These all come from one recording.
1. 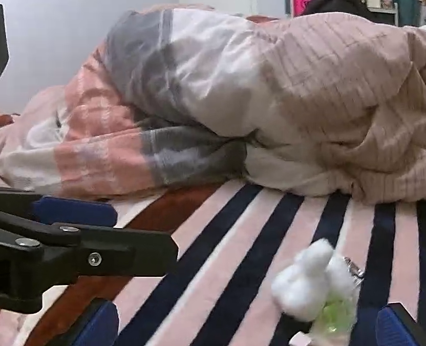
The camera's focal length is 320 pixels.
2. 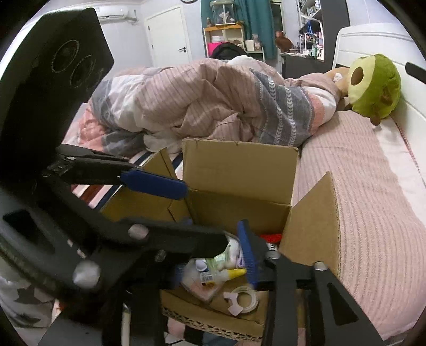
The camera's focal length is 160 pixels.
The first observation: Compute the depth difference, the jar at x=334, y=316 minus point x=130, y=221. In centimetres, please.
Estimated -18.5 cm.
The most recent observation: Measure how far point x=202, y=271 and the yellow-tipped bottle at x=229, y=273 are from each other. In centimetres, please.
Roughly 3.8 cm.
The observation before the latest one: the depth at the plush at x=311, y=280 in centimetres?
The plush at x=311, y=280 sits about 25.6 cm away.
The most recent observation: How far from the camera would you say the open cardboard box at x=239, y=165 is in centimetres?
That's 19.5 cm.
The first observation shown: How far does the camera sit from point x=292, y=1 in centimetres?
Maybe 242.7 cm.
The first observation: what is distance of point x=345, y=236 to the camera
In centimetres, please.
36.9 cm.
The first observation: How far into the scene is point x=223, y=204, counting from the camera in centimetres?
46.2 cm or so.
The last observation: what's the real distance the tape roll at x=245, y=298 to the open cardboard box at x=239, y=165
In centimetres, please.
About 18.7 cm.
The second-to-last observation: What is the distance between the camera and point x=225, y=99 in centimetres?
The camera is 43.4 cm from point x=225, y=99.
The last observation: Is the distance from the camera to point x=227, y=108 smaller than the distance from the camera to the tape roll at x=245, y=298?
no
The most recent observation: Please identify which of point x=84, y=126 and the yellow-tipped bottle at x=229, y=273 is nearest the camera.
Going with the yellow-tipped bottle at x=229, y=273.
